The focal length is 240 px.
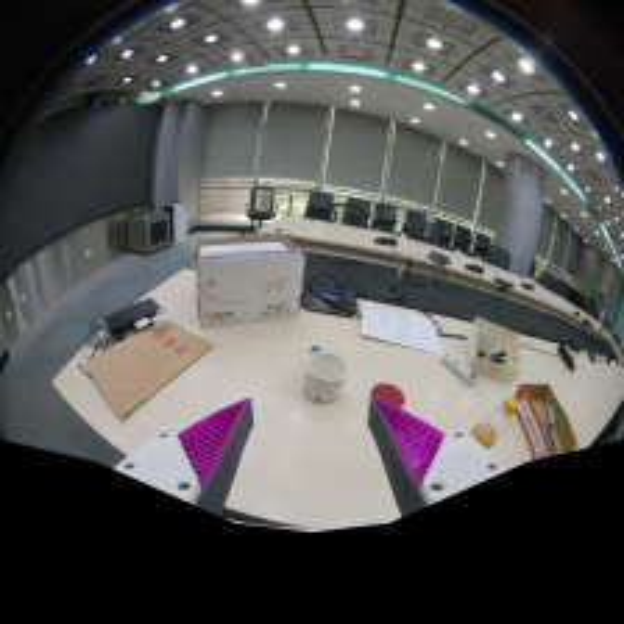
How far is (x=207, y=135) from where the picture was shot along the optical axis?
3.868 metres

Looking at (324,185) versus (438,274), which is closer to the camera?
(438,274)

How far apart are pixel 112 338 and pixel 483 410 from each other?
3.660 feet

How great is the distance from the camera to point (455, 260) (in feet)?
6.853

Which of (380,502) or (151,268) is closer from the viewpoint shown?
(380,502)

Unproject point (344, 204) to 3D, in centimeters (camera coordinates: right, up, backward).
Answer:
(61.0, 205.1, -435.9)

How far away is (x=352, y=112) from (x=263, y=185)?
2570 mm

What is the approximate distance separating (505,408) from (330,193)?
4.835m

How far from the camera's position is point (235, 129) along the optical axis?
3.901 m

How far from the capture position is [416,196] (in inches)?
187.05

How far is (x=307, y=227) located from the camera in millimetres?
2279

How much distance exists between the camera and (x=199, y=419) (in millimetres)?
427

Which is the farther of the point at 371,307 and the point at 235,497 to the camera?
the point at 371,307

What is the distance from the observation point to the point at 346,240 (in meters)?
1.959

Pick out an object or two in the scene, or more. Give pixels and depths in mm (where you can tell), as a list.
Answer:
- brown envelope (151, 363): 520 mm
- white box (249, 279): 664 mm
- white table (293, 447): 413 mm
- small white cup (327, 374)

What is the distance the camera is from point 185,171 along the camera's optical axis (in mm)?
3609

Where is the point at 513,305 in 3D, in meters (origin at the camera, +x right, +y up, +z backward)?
(2.189, 0.067, -1.948)

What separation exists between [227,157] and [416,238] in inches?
168.51
